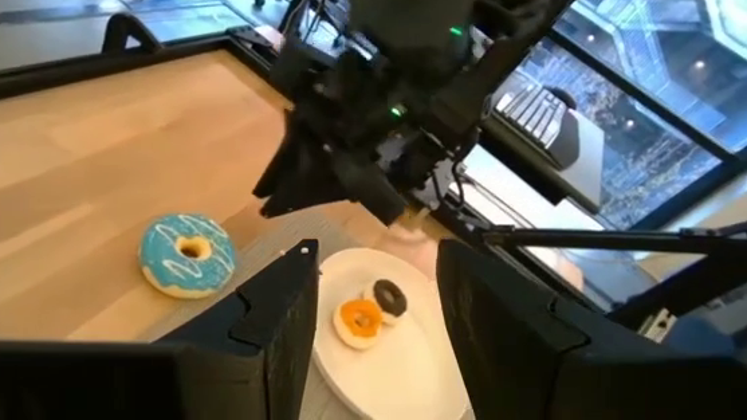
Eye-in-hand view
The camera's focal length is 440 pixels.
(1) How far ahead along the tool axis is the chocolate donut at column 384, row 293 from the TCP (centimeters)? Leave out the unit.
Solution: 30.3
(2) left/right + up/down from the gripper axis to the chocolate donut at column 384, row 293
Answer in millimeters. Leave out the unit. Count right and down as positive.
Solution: 50, 217
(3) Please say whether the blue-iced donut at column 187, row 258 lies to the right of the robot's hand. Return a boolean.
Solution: false
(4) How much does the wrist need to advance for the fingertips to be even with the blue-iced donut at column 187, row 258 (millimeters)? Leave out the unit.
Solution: 234
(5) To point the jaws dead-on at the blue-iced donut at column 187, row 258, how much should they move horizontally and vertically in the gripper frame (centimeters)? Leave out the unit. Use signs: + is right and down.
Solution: -13.2, 13.5
